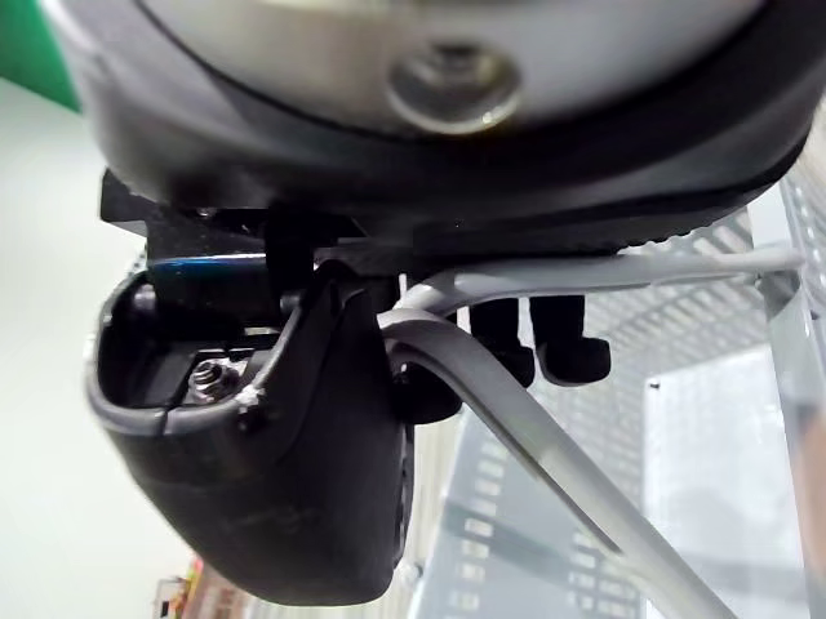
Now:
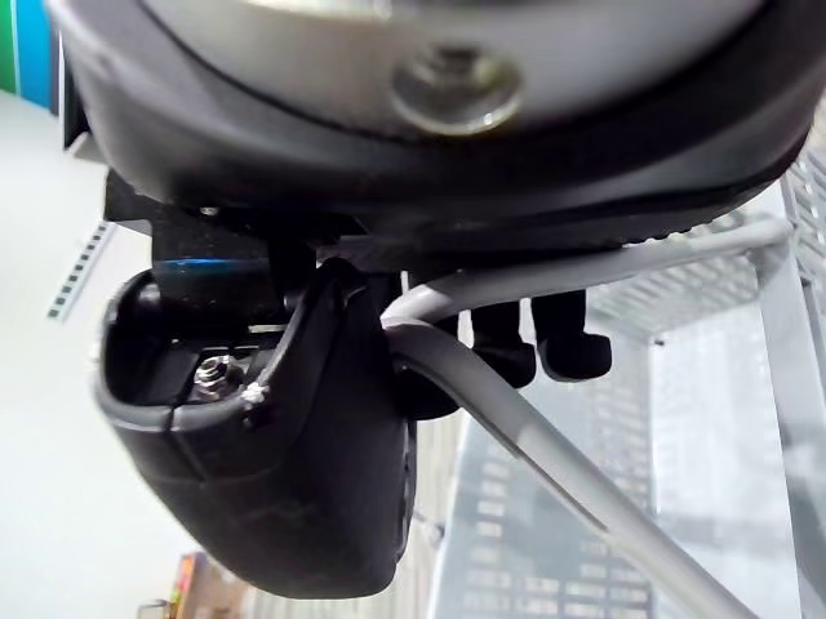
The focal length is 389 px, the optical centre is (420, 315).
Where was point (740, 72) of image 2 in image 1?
on the gripper
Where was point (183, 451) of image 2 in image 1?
on the gripper
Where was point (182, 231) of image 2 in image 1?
on the gripper
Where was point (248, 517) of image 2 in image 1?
on the gripper
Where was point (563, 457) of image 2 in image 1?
moved
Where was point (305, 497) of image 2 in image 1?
on the gripper
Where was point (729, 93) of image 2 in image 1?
on the gripper
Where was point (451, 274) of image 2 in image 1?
moved
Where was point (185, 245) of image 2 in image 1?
on the gripper
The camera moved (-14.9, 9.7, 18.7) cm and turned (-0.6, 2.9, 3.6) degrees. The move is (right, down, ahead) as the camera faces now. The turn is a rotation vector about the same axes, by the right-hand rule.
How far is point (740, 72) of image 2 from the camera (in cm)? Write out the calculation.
In image 1: it moves with the camera, so can't triangulate
Depth ~ 4.5 cm
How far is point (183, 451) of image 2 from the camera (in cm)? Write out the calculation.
In image 1: it moves with the camera, so can't triangulate
Depth ~ 4.8 cm
